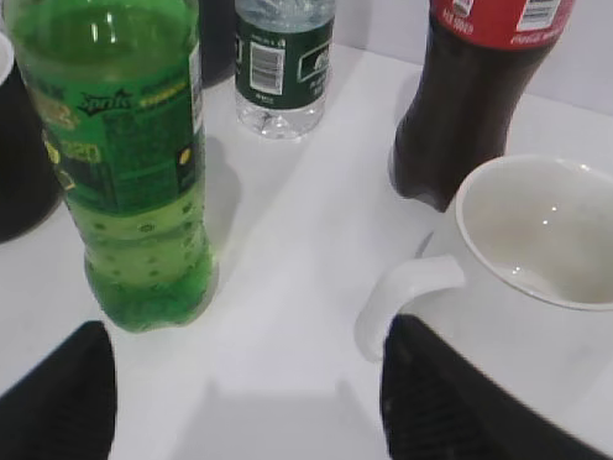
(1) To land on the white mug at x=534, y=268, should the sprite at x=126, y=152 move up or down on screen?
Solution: Down.
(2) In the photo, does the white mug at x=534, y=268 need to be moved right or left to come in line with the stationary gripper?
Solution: Left.
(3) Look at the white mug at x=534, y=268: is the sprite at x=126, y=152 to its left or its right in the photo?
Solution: Left.
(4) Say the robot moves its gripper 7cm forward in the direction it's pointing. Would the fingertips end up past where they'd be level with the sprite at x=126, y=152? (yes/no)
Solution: No.
